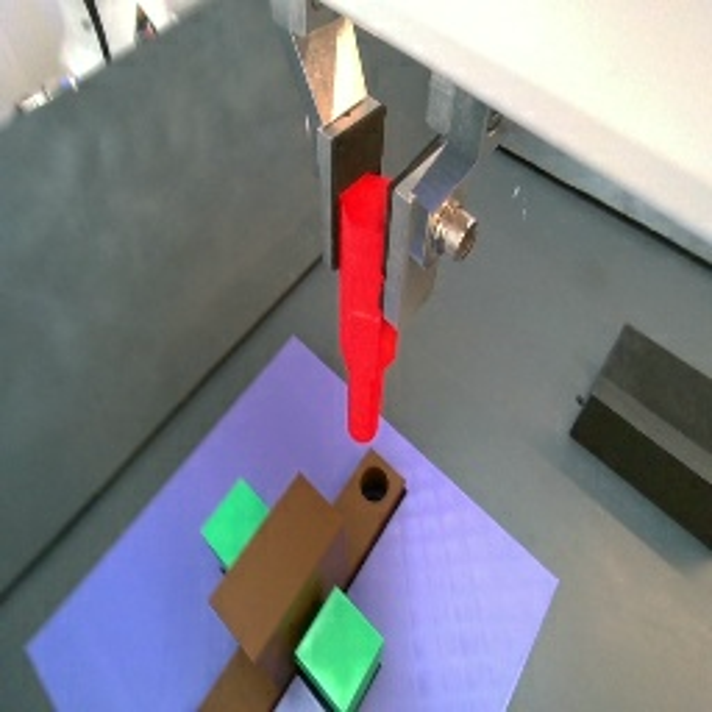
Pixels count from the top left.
Determine whether the spot at (168,657) is positioned farther from the camera than the spot at (705,262). Yes or no?
No.
Determine whether the spot at (173,201) is positioned farther from the camera than the spot at (371,593). Yes or no?
Yes.
Determine whether the spot at (126,95) is positioned farther from the camera than the spot at (632,685). Yes or no?
Yes.
What's the distance to the spot at (343,479) from the camera position in millimetres?
About 300 mm.
So how far is the spot at (371,593) from the spot at (343,479) in millimetres?
About 59 mm.
How far is the spot at (632,685) to the spot at (173,201) in millimetres?
About 445 mm.
